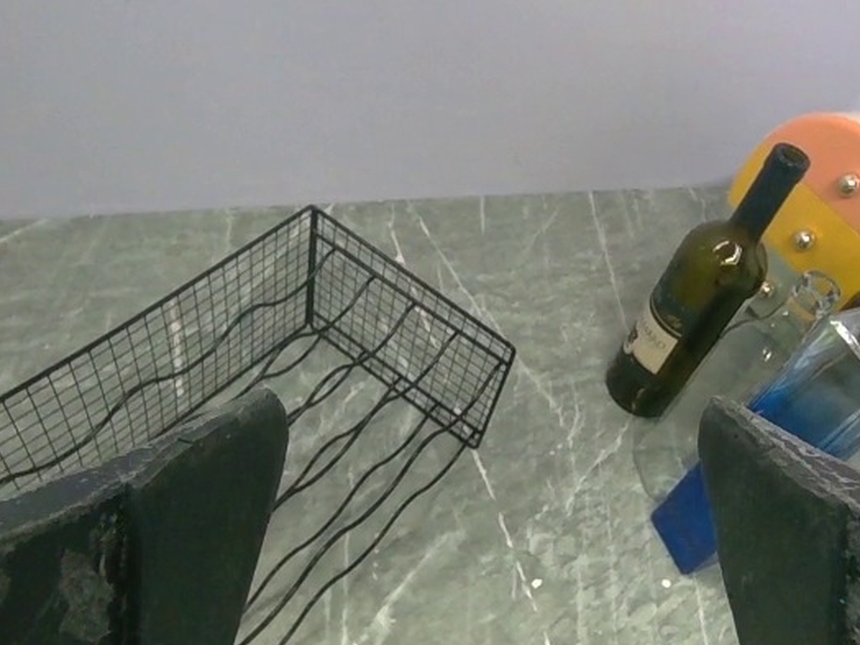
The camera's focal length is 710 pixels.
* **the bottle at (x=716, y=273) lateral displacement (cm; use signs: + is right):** 16.0
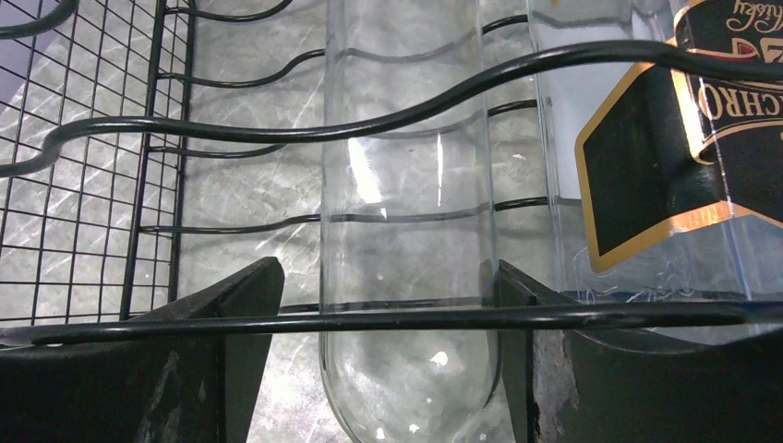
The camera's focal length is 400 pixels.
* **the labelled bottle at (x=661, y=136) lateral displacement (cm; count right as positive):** 6.7
